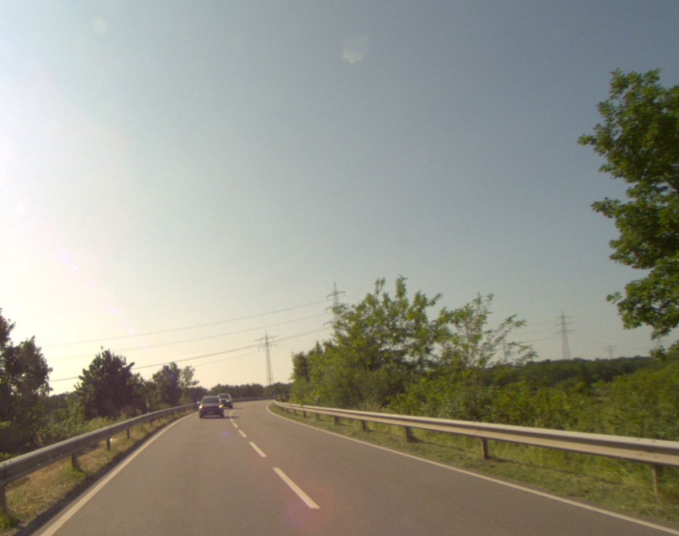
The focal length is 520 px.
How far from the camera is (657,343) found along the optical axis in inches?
451

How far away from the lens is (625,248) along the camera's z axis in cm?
1124

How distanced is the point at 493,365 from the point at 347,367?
13.6 meters

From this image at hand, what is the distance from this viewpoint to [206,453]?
13444 mm

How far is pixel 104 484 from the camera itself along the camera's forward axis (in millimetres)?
8512

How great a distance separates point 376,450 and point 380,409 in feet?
33.0

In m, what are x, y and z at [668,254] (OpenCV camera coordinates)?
(5.33, -0.04, 11.19)

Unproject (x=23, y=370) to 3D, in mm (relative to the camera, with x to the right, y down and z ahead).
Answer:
(-13027, 3820, 19162)

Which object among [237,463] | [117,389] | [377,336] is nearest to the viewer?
[237,463]

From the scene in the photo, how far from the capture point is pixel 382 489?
8.65 m

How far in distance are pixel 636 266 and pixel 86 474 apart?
1133cm

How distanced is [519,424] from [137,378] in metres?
35.8

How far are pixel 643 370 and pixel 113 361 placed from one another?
190 ft

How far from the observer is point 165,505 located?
693 centimetres

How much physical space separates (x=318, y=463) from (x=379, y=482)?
2.52 meters

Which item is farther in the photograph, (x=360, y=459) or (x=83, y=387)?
(x=83, y=387)

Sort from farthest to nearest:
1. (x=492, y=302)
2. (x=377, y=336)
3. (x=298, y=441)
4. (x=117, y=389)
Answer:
(x=117, y=389) → (x=377, y=336) → (x=492, y=302) → (x=298, y=441)

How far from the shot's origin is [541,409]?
15536 millimetres

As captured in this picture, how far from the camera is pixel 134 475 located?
9.59m

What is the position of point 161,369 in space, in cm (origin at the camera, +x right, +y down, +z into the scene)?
(-1974, 1064, 5538)

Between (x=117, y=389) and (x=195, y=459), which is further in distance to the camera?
(x=117, y=389)

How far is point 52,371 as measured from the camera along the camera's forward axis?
20.2 meters

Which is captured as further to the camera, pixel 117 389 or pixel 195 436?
pixel 117 389
